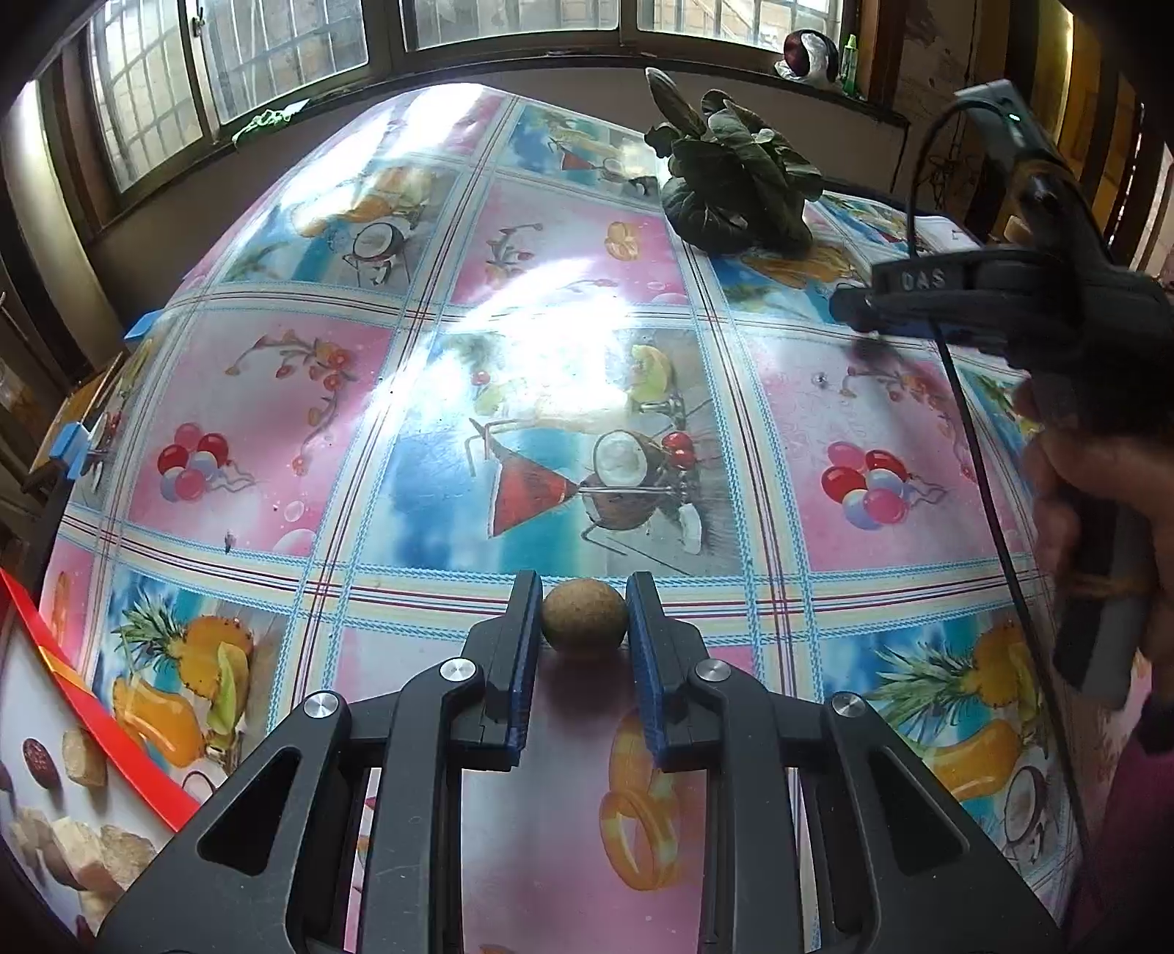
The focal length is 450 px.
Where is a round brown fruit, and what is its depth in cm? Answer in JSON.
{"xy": [585, 614], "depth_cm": 10.6}
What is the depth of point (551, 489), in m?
0.15
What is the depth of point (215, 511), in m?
0.15
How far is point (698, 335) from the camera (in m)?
0.20
